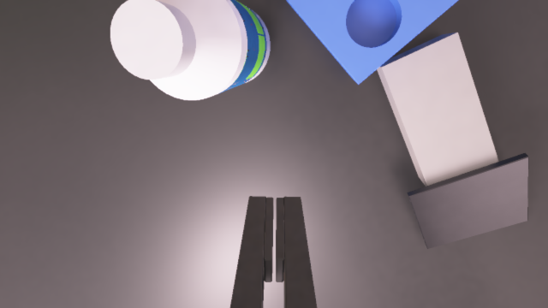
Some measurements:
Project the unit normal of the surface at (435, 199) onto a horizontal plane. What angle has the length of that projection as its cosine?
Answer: ~67 deg
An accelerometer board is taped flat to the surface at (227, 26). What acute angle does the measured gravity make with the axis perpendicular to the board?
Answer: ~57 deg
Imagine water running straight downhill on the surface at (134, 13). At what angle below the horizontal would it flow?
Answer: ~0 deg
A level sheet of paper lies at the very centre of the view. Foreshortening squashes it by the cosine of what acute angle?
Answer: ~21 deg
